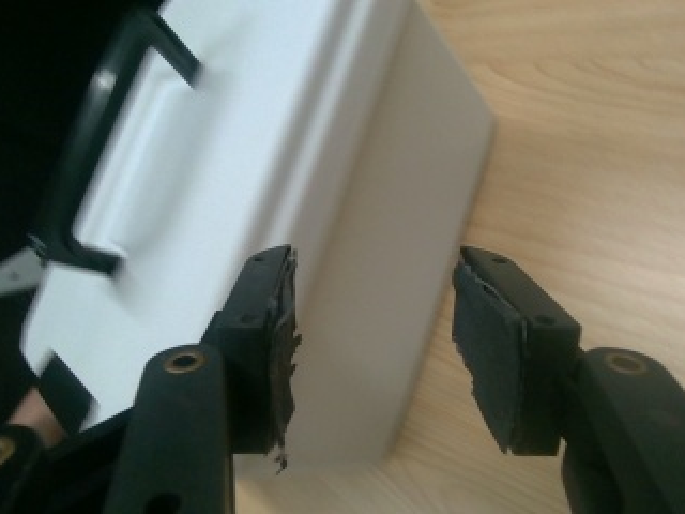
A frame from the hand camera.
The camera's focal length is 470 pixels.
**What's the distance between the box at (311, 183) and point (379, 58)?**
5.8cm

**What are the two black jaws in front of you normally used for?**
Gripping and holding objects.

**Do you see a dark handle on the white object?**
Yes, there is one.

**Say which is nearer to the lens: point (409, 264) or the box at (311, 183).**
The box at (311, 183)

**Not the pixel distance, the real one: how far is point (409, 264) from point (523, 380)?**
15.8cm

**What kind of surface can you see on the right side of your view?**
A light wood-grain surface.

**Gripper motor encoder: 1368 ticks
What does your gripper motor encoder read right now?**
My gripper motor encoder reads 1368 ticks.

